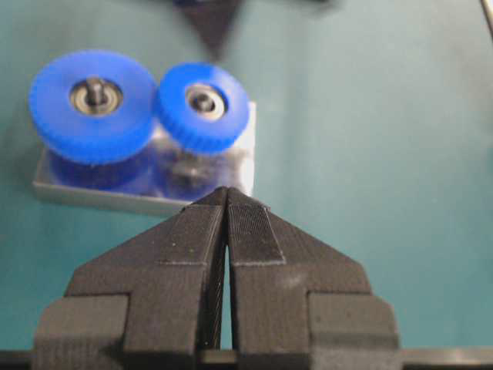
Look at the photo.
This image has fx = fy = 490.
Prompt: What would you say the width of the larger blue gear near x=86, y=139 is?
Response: About 7.6 centimetres across.

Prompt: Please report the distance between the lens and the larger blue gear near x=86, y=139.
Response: Roughly 29.4 centimetres from the viewpoint.

